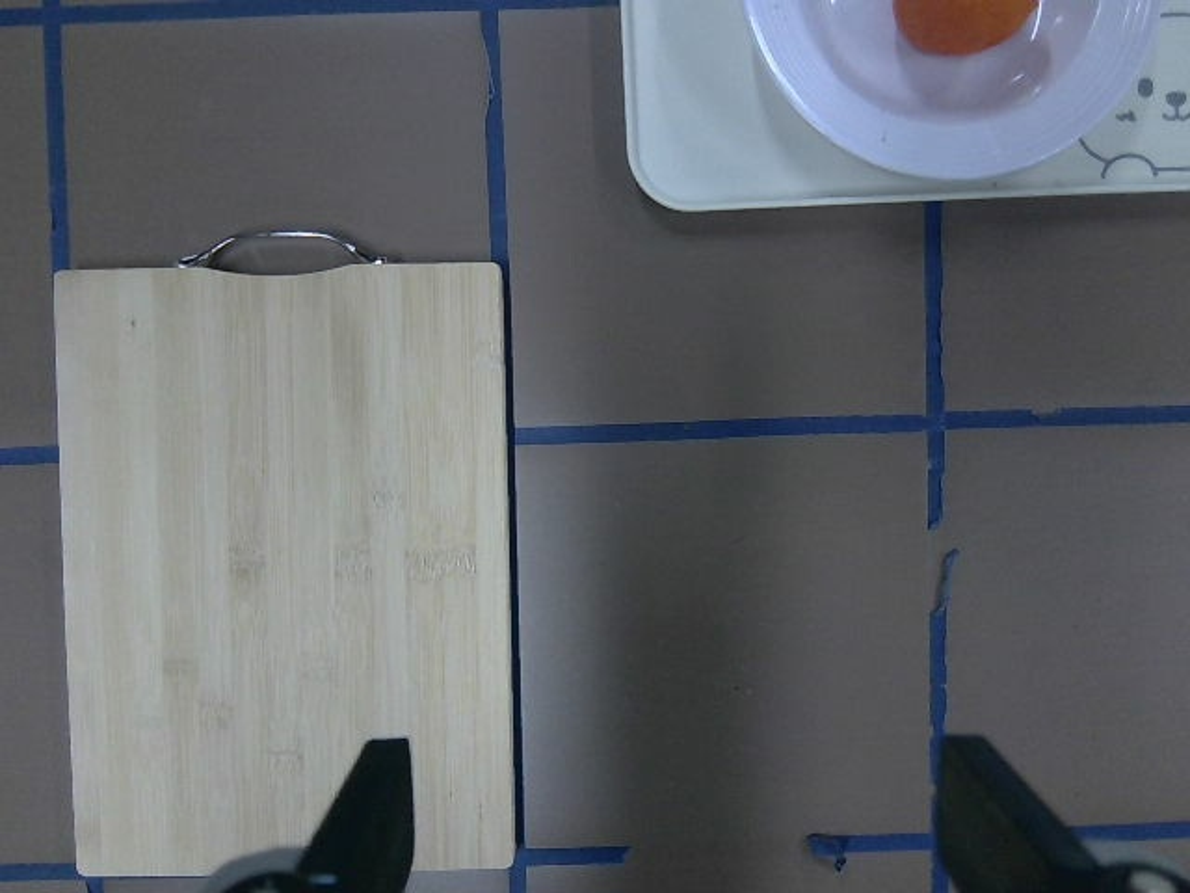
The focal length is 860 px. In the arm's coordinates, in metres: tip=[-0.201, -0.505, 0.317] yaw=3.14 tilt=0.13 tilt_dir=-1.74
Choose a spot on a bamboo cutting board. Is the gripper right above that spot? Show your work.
Bamboo cutting board: pixel (283, 441)
Spot straight below the gripper: (616, 558)
Error right in the image ≈ -0.181 m
Error up in the image ≈ 0.070 m
Image right, in the arm's axes = (cos(yaw), sin(yaw)) = (cos(3.14), sin(3.14)) = (-1.000, 0.002)
Image up, in the arm's axes = (-sin(yaw), cos(yaw)) = (-0.002, -1.000)
Move = error right * image right + error up * image up = -0.181 * (-1.000, 0.002) + 0.070 * (-0.002, -1.000) = (0.181, -0.070) m
Target = tip + move = (-0.201, -0.505) + (0.181, -0.070) = (-0.020, -0.575) m
Distance to move = sqrt(0.181^2 + (-0.070)^2) = 0.194 m
Lined up (within 0.02 m)? 0.194 >= 0.02, so no
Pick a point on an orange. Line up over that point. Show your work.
Orange: pixel (932, 36)
Spot straight below the gripper: (616, 558)
Error right in the image ≈ 0.172 m
Error up in the image ≈ 0.274 m
Image right, in the arm's axes = (cos(yaw), sin(yaw)) = (cos(3.14), sin(3.14)) = (-1.000, 0.002)
Image up, in the arm's axes = (-sin(yaw), cos(yaw)) = (-0.002, -1.000)
Move = error right * image right + error up * image up = 0.172 * (-1.000, 0.002) + 0.274 * (-0.002, -1.000) = (-0.173, -0.274) m
Target = tip + move = (-0.201, -0.505) + (-0.173, -0.274) = (-0.374, -0.779) m
Distance to move = sqrt((-0.173)^2 + (-0.274)^2) = 0.324 m
Lined up to begin with (within 0.02 m)? 0.324 >= 0.02, so no
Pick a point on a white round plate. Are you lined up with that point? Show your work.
White round plate: pixel (990, 112)
Spot straight below the gripper: (616, 558)
Error right in the image ≈ 0.213 m
Error up in the image ≈ 0.243 m
Image right, in the arm's axes = (cos(yaw), sin(yaw)) = (cos(3.14), sin(3.14)) = (-1.000, 0.002)
Image up, in the arm's axes = (-sin(yaw), cos(yaw)) = (-0.002, -1.000)
Move = error right * image right + error up * image up = 0.213 * (-1.000, 0.002) + 0.243 * (-0.002, -1.000) = (-0.213, -0.243) m
Target = tip + move = (-0.201, -0.505) + (-0.213, -0.243) = (-0.414, -0.748) m
Distance to move = sqrt((-0.213)^2 + (-0.243)^2) = 0.323 m
Lined up (within 0.02 m)? 0.323 >= 0.02, so no
